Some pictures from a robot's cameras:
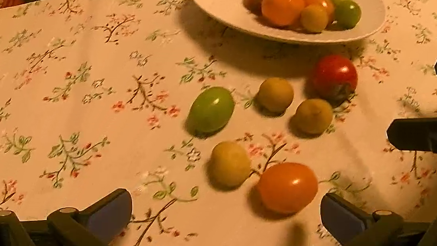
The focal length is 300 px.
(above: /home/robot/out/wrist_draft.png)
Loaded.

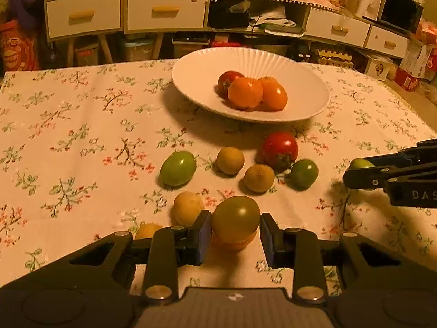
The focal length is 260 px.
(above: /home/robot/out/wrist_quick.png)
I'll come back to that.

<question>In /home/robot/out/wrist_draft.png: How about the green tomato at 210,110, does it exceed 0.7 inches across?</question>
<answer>yes</answer>
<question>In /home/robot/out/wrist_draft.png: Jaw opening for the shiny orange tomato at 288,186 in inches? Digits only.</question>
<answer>1.4</answer>
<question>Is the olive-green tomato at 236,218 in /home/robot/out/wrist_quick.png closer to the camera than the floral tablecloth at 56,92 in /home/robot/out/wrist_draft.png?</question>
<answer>yes</answer>
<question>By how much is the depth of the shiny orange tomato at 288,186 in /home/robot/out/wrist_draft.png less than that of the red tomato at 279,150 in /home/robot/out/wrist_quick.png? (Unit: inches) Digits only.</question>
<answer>3.3</answer>
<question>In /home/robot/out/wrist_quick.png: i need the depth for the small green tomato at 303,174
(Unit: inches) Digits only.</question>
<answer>9.3</answer>
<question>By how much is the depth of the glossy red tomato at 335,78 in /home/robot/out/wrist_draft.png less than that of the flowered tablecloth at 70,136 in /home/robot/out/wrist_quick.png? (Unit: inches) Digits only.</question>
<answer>1.5</answer>
